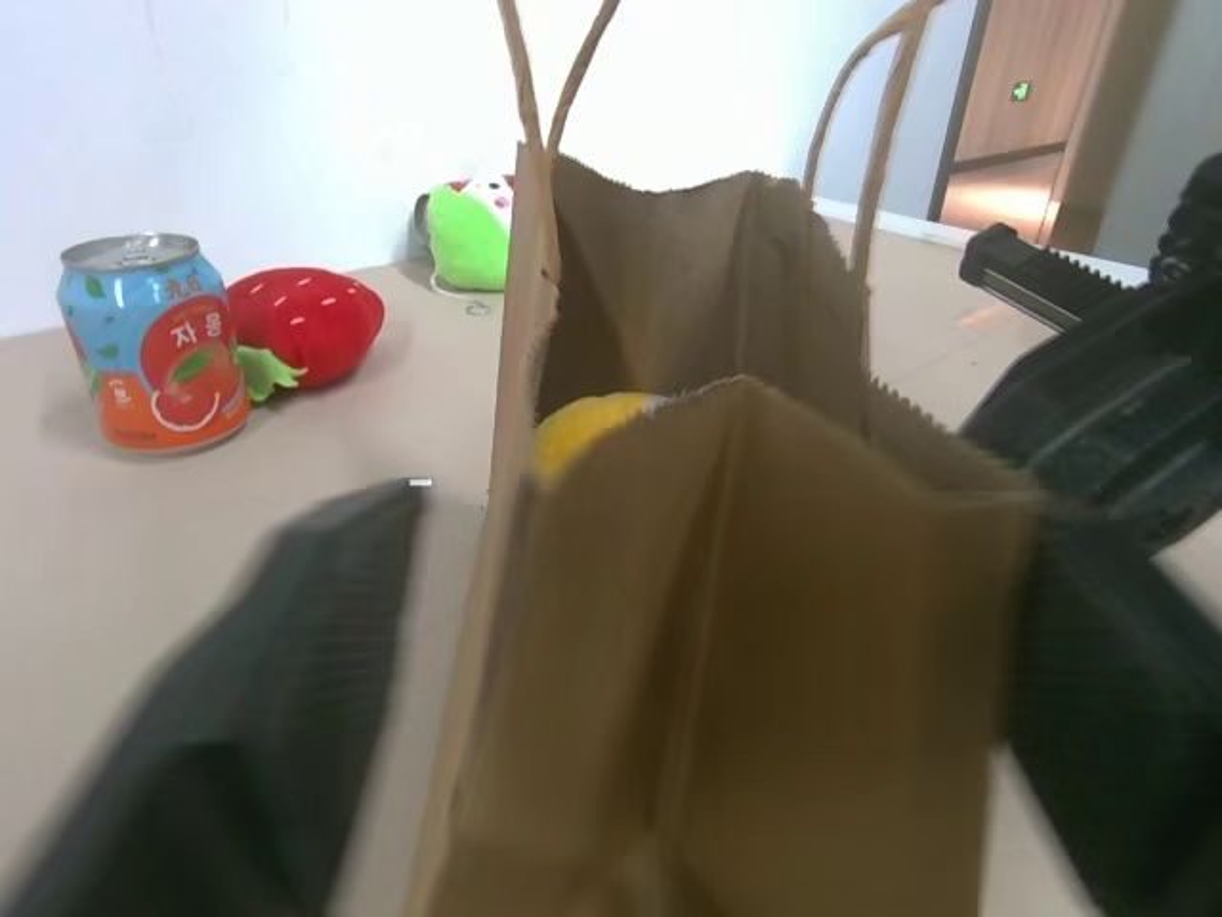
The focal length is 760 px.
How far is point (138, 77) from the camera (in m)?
0.453
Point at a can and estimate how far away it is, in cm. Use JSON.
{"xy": [142, 297], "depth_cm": 31.8}
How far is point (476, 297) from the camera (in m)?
0.550
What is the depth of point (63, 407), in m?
0.384
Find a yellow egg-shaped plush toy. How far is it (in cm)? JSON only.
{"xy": [583, 419], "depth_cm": 22.0}
